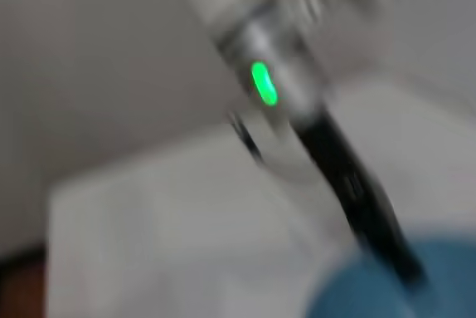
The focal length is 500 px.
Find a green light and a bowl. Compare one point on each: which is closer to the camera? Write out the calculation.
Green light: at (261, 85), depth ~ 34.6 cm
Bowl: at (367, 309), depth ~ 43.6 cm
Depths: 34.6 < 43.6
Answer: green light
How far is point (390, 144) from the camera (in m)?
0.685
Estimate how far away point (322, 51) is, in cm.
102.0
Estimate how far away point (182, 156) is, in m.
0.791
